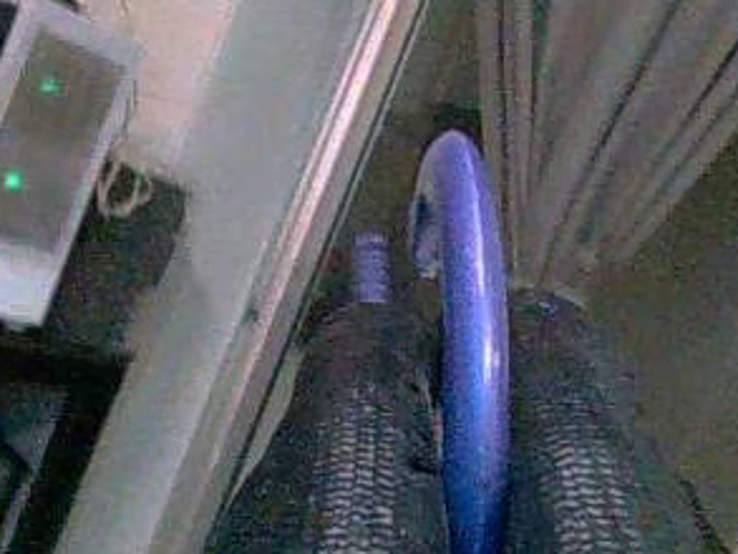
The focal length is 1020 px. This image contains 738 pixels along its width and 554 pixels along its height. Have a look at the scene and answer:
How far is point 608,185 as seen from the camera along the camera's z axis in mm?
1311

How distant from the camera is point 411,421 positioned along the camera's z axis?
0.071 m

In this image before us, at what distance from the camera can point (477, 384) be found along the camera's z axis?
0.072 m

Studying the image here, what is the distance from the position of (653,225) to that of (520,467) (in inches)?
50.06

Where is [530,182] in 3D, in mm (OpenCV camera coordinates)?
(214, -127, 1359)

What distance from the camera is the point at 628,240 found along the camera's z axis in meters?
1.299

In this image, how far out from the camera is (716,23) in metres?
1.259

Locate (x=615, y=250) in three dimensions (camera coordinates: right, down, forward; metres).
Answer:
(0.314, -0.034, 1.304)

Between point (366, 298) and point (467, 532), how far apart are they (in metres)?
0.029

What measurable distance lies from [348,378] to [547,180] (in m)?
1.290

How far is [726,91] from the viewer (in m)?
1.238

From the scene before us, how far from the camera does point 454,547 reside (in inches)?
2.71

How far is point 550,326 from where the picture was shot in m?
0.086

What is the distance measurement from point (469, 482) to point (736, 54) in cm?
128.3

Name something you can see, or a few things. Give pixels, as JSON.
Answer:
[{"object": "blue hanger", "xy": [457, 293]}]
